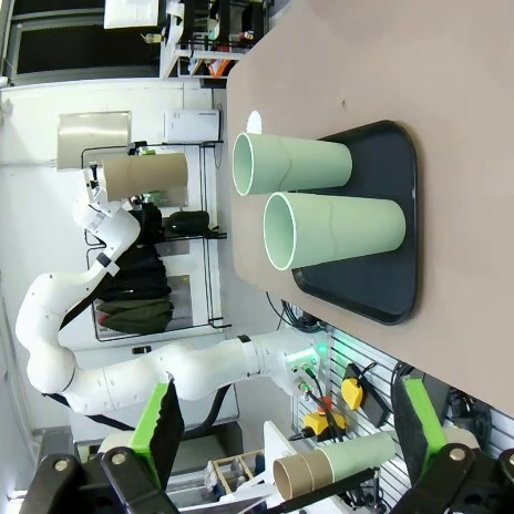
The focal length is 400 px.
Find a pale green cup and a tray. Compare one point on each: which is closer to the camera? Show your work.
Pale green cup: at (311, 229), depth ≈ 41.1 cm
Tray: at (376, 287), depth ≈ 54.9 cm
Comparison: 41.1 < 54.9
Answer: pale green cup
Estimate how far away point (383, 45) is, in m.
0.46
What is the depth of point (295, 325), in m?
1.03
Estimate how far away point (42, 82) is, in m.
3.46
